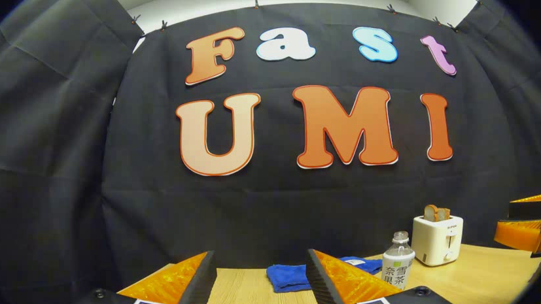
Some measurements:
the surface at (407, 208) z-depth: 0.598 m.
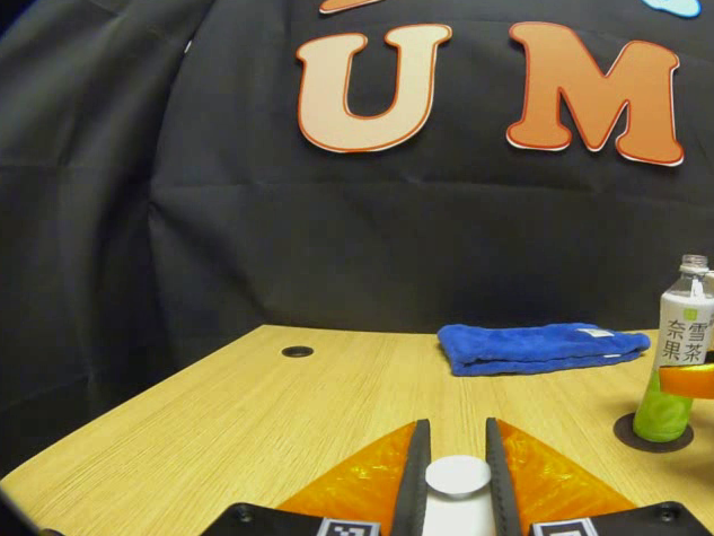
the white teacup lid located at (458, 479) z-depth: 0.097 m.
